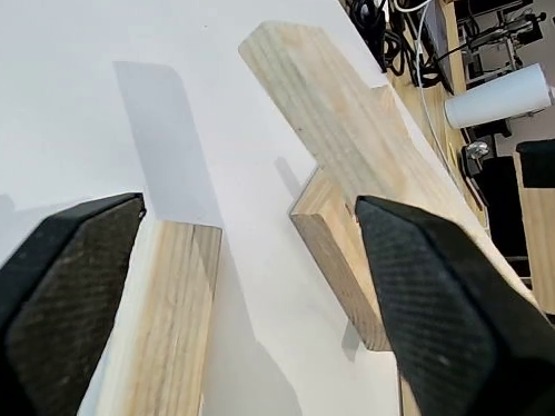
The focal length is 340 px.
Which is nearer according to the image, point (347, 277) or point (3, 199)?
point (3, 199)

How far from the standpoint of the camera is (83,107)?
0.462ft

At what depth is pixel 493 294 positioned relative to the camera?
57mm

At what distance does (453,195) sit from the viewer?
0.181m

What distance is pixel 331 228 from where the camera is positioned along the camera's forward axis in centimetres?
23.0

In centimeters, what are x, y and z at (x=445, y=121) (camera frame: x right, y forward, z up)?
(35.9, 74.9, 18.6)

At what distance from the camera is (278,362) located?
20.3cm

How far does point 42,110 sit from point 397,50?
0.491m

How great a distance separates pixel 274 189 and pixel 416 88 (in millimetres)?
512

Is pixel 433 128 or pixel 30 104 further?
pixel 433 128

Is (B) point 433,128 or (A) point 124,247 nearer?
(A) point 124,247

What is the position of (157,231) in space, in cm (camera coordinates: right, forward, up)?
(-4.9, 13.5, -1.0)

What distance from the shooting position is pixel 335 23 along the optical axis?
0.373m

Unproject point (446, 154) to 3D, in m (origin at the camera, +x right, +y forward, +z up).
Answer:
(0.335, 0.697, 0.108)

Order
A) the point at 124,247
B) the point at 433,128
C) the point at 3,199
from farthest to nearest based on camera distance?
the point at 433,128 → the point at 3,199 → the point at 124,247

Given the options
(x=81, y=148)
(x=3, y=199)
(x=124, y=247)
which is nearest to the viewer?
(x=124, y=247)

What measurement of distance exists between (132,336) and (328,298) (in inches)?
6.34

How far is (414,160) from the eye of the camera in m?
0.163

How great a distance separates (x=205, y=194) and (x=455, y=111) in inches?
28.98

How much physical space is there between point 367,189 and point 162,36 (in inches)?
5.60

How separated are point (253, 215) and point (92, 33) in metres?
0.126

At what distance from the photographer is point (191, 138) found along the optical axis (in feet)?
0.606

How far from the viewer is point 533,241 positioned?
20.1cm
